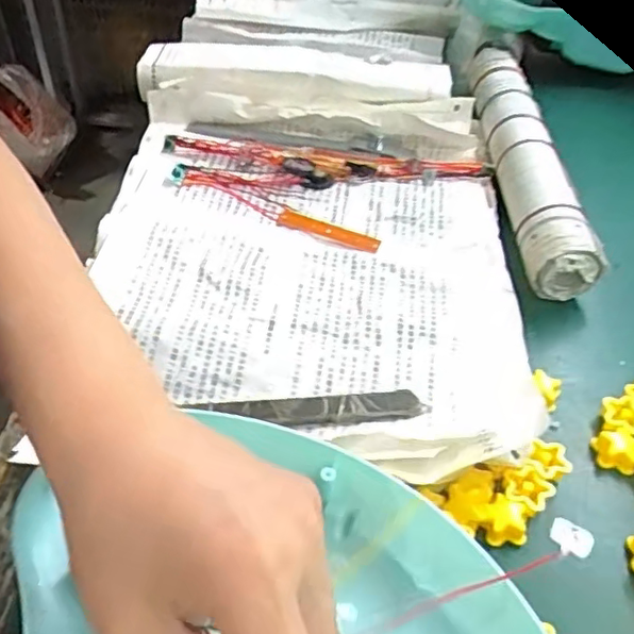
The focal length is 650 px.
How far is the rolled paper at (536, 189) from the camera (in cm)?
54.8
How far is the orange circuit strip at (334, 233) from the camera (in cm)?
48.1
